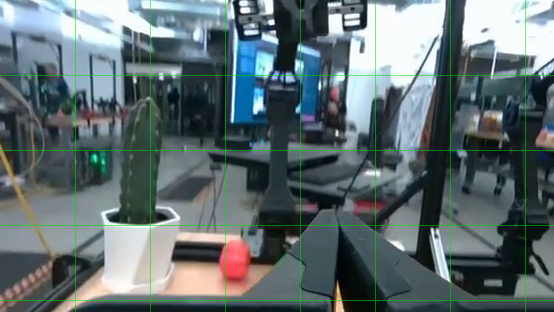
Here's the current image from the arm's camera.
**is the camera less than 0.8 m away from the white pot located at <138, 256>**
yes

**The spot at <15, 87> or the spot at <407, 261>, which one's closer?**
the spot at <407, 261>

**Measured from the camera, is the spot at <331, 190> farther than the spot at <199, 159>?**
no

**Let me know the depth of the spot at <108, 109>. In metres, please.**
5.13 m

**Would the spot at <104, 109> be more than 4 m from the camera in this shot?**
yes

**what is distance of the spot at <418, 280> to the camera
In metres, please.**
0.06 m

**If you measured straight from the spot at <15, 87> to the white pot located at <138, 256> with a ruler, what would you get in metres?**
4.75 m

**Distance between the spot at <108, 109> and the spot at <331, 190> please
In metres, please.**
4.72 m

